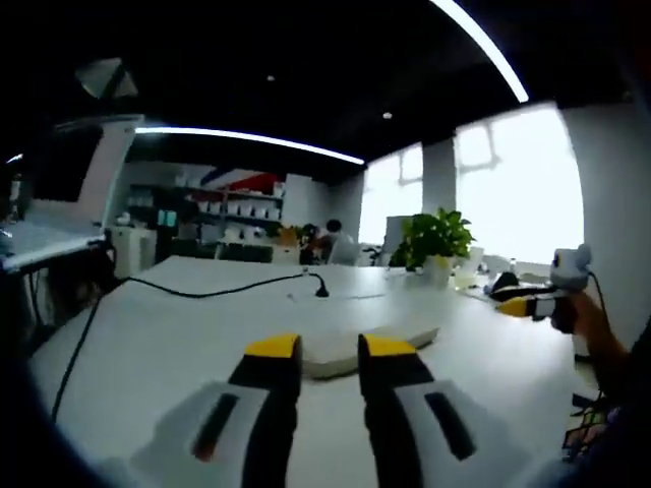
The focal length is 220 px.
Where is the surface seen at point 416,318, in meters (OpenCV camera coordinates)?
(0.192, 0.176, 0.433)

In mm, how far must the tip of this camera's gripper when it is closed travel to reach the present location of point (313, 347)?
140

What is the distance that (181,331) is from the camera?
0.235m

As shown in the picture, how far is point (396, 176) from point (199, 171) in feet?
14.702

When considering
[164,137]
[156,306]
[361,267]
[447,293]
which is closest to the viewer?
[156,306]

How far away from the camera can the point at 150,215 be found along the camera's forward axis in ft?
9.133

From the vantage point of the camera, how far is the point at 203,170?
4332mm

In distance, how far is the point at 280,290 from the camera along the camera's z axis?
1.904 ft

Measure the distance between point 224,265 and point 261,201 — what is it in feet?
14.726

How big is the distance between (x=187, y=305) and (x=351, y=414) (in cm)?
35.7

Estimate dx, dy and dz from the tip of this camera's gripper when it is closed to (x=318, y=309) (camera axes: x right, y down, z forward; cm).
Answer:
(-2.6, 10.3, 33.3)

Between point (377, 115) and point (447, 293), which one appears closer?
point (447, 293)

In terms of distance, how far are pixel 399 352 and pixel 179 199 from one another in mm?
4284

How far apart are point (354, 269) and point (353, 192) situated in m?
4.004

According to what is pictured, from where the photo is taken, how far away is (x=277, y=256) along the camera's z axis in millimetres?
2898

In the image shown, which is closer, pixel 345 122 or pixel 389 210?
pixel 345 122

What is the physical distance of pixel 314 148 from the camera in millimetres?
3938

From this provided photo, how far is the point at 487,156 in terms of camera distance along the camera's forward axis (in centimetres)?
203.2

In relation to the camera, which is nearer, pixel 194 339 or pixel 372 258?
pixel 194 339

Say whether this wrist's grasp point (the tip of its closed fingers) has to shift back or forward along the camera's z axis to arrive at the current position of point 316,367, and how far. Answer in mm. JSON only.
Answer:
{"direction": "forward", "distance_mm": 76}

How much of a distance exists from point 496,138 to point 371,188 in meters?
2.786

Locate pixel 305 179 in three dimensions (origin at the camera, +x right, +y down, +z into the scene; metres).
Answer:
(-0.702, -1.658, 5.548)

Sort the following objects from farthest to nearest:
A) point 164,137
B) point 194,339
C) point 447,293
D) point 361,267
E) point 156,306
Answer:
point 164,137 → point 361,267 → point 447,293 → point 156,306 → point 194,339

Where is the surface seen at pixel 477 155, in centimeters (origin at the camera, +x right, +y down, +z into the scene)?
(194.7, -114.7, 218.0)

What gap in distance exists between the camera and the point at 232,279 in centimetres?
61.7

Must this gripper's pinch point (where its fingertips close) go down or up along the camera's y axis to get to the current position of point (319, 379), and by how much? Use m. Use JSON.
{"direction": "down", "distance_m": 0.105}

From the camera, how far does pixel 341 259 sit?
2765 millimetres
